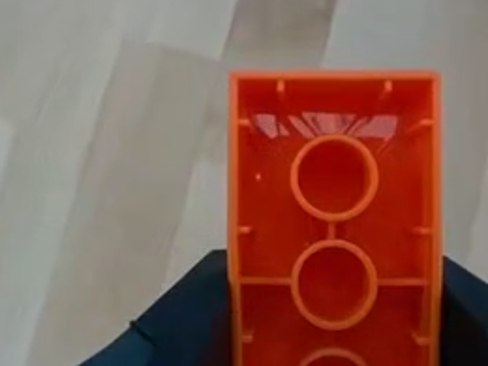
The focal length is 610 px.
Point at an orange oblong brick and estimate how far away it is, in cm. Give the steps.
Pixel: (336, 243)
Edges: (231, 288), (440, 288)
Span in the image = 440 − 231 = 209 px
Physical span ≈ 3.1 cm
Distance from the camera = focal length × physical span ÷ span in the image = 610 × 3.1 ÷ 209 = 9.0 cm
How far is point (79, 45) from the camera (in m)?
0.283
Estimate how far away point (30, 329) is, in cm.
26.6
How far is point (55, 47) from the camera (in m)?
0.281
